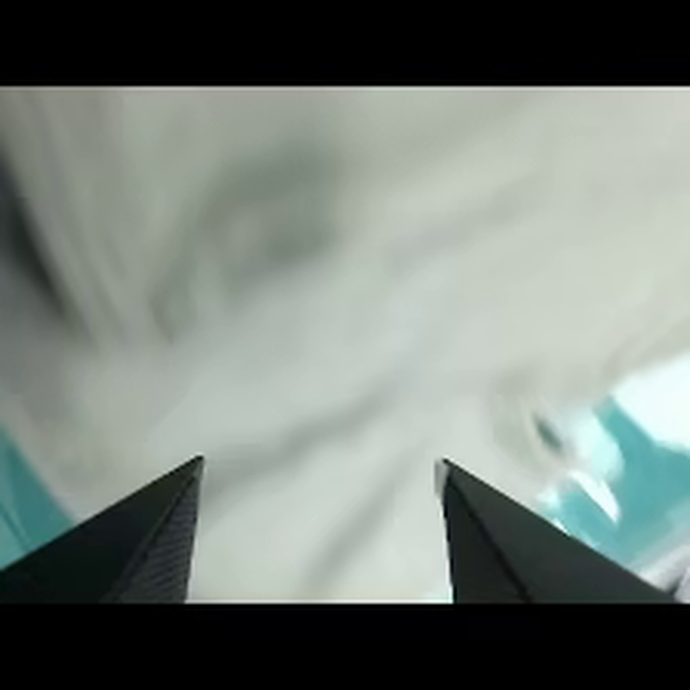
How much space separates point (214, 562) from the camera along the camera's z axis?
296 mm

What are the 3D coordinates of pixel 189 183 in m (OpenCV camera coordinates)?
(-0.036, -0.048, 0.203)

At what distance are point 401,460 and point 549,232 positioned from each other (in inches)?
4.61

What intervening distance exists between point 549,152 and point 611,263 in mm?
89

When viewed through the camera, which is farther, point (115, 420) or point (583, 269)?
point (583, 269)

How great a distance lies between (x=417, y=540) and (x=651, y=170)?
20.7cm

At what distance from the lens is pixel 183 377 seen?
0.238 meters

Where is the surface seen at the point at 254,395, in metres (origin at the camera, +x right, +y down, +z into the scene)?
(-0.024, 0.014, 0.260)

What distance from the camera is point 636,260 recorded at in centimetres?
35.4

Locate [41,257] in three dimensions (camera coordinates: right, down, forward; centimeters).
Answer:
(-7.3, -2.6, 19.2)

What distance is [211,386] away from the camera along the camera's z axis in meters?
0.246

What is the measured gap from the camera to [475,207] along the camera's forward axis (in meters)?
0.270

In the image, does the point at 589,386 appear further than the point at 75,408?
Yes

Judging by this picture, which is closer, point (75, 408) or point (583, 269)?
point (75, 408)

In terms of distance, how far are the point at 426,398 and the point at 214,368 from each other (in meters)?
0.110

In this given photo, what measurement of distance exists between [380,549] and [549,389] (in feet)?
0.383

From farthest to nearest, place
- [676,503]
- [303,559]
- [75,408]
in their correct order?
1. [676,503]
2. [303,559]
3. [75,408]

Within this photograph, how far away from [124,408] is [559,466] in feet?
0.923

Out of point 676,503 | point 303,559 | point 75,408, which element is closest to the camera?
point 75,408

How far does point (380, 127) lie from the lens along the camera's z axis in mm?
228

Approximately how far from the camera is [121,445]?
0.239m

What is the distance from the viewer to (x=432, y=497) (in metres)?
0.365

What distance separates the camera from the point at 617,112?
0.287 metres
